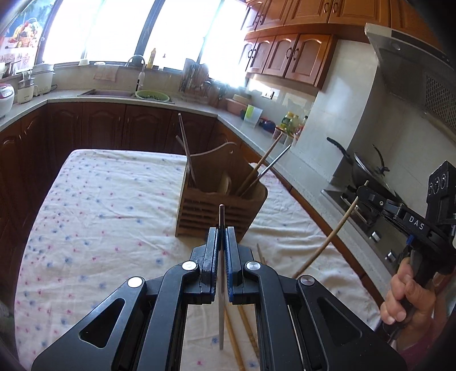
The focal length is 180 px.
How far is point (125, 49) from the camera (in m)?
1.219
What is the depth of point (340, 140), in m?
0.737
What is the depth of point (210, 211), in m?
0.306
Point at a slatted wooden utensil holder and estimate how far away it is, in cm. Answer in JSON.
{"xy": [198, 205], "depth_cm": 29.5}
